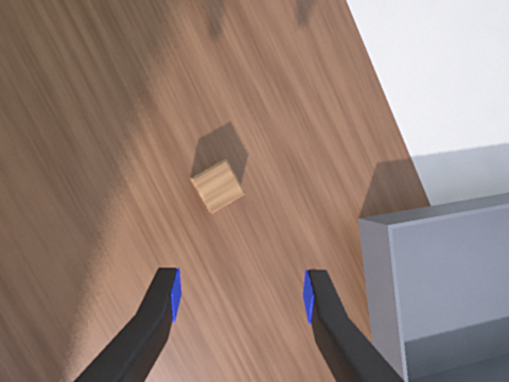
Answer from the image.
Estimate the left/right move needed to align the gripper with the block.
Roughly 17 millimetres left.
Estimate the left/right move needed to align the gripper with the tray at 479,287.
Roughly 198 millimetres right.
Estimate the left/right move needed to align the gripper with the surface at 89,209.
Roughly 104 millimetres left.
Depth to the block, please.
Approximately 227 millimetres.
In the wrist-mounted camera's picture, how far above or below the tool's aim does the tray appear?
Shift 112 millimetres down to line up.
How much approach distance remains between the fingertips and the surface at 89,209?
That'd be 105 millimetres.
